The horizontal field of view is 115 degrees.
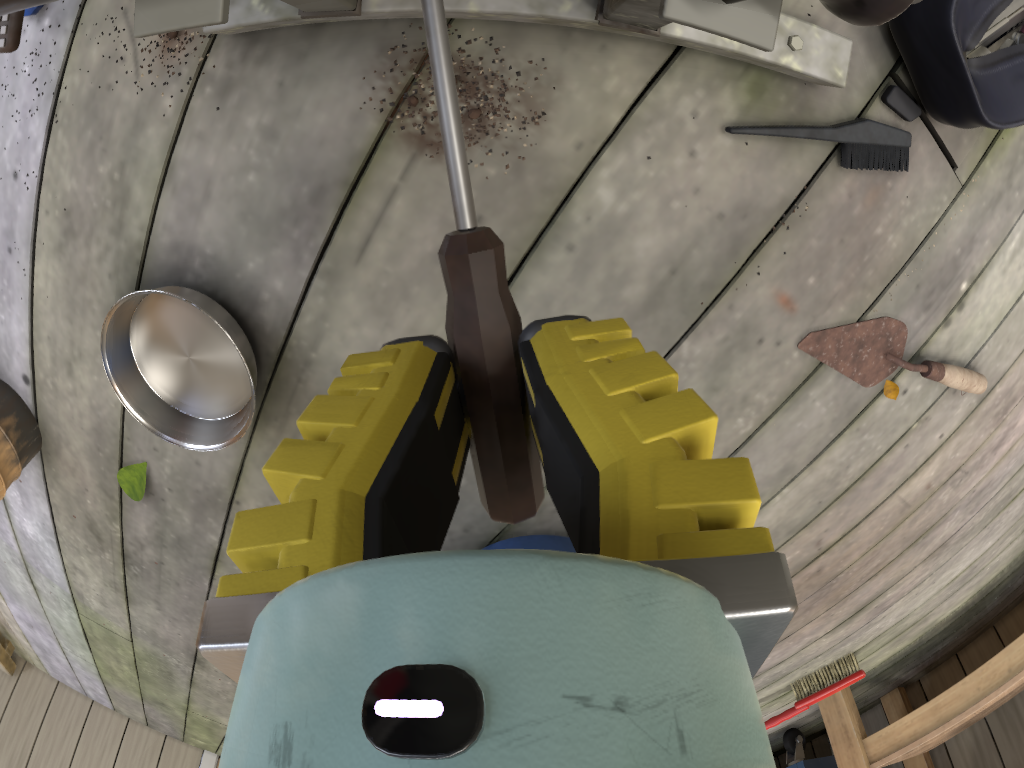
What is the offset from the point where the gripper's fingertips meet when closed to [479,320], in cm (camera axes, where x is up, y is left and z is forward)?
(1.9, 0.3, -0.8)

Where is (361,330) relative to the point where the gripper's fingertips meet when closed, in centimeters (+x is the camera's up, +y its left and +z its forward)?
(4.5, 10.7, 24.8)

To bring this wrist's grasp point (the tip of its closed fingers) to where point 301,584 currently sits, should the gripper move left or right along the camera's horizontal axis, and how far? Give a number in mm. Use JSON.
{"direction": "left", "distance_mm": 18}

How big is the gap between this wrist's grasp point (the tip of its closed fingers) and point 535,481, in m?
0.027

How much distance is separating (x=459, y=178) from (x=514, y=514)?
0.085 m

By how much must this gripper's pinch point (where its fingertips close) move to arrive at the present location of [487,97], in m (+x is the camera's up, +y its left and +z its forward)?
(0.180, 0.011, 0.158)

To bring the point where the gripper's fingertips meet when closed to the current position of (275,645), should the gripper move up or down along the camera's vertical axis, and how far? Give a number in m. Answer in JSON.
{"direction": "down", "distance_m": 0.021}

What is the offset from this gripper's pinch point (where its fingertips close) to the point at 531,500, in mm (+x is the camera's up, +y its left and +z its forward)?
(-25, -10, 14)

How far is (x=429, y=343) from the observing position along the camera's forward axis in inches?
4.47

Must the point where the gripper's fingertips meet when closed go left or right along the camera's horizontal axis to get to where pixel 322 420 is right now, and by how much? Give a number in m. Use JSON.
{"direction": "left", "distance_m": 0.032}

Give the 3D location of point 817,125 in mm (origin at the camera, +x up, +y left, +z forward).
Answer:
(180, -213, 278)

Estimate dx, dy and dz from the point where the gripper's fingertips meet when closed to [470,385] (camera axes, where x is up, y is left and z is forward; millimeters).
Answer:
(5, 5, -1)

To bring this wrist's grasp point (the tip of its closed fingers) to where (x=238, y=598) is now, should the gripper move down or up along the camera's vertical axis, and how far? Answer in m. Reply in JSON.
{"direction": "down", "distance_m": 0.024}

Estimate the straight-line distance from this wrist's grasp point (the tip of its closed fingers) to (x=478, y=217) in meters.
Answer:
0.234

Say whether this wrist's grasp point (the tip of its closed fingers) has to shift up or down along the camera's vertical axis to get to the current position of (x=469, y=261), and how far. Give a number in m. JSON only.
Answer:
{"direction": "up", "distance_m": 0.031}

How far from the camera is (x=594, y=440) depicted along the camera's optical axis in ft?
0.269

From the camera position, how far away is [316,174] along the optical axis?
0.982ft

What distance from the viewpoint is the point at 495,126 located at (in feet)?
0.943
